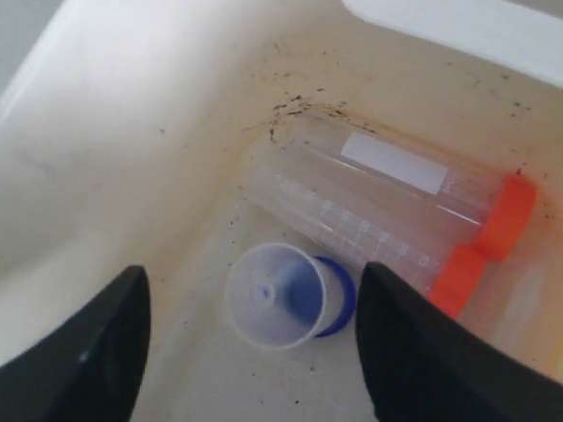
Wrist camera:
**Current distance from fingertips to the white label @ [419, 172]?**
0.136 metres

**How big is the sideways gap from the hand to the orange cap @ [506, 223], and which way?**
Right 0.105 metres

